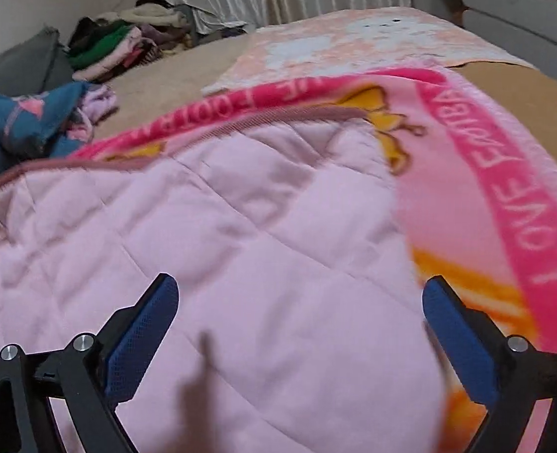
**Question:** What's the z-distance of pixel column 300, row 2 from the camera? Tell me briefly.
**Answer:** 1979mm from the camera.

**Question:** Find the distance between pixel column 61, row 96 and the camera. Answer in a sentence.
**Answer:** It's 737mm away.

**Question:** Could you estimate how far pixel column 490, row 179 is from the camera? Tell me briefly.
**Answer:** Estimated at 259mm.

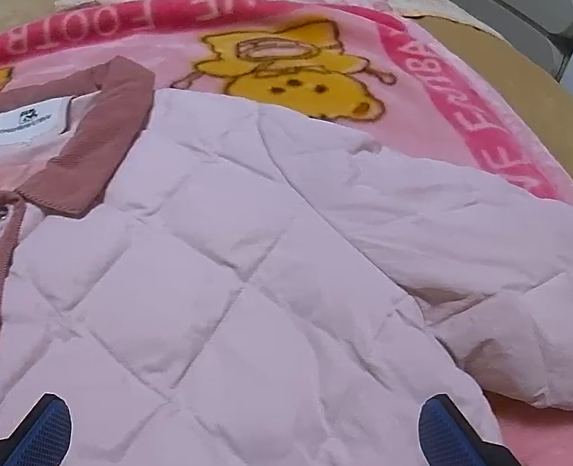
**Question:** What's the z-distance of pixel column 257, row 234 from the camera? Tell me briefly.
**Answer:** 241mm from the camera.

**Question:** Find the distance between pixel column 153, row 411 and the camera. Answer in a sentence.
**Answer:** It's 171mm away.

**Question:** Could you estimate how far pixel column 354, row 143 is from the camera? Tell me briefly.
**Answer:** Estimated at 306mm.

